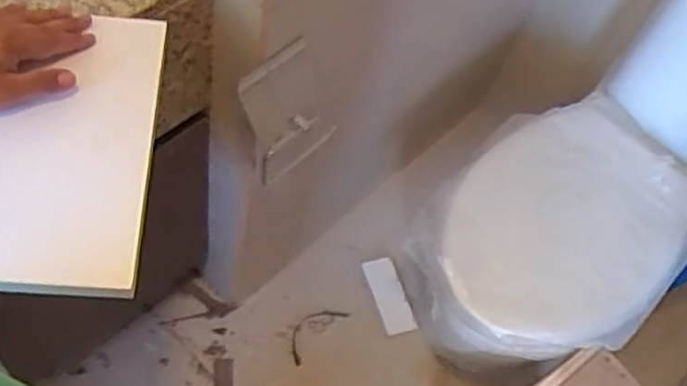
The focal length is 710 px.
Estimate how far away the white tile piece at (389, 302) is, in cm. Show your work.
Edges: (374, 259), (403, 334)
Physical size ≈ 18.1 cm
Apparent size = sqrt((403 - 374)^2 + (334 - 259)^2) = 80 px
Depth = focal length * physical size / apparent size = 710 * 18.1 / 80 = 160.6 cm
